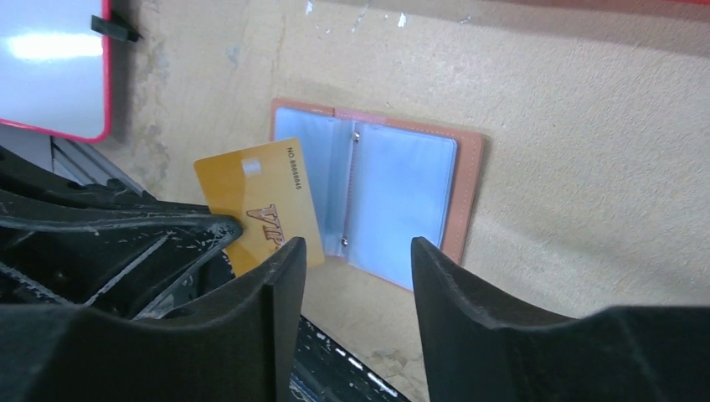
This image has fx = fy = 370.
Going straight from the red-rimmed whiteboard located at x=50, y=68 to the gold credit card located at x=257, y=208 covers 32.9 cm.
Of the tan card holder located at x=402, y=196 and the red-rimmed whiteboard located at x=50, y=68, the one sitting further away is the red-rimmed whiteboard.
The real-world distance between the tan card holder located at x=402, y=196 and the surface at x=583, y=70 is approximately 10.8 cm.
The direct distance between the surface at x=61, y=47 and the surface at x=25, y=224 works out to 30.1 cm.
Of the surface at x=583, y=70 and the gold credit card located at x=257, y=208, the lower depth value goes to the surface at x=583, y=70.
Between the surface at x=244, y=286 and the surface at x=25, y=224, the one that lies farther from the camera is the surface at x=25, y=224.
The camera depth at the surface at x=61, y=47 is 34.8 cm.
The surface at x=287, y=346 is at a depth of 10.8 cm.
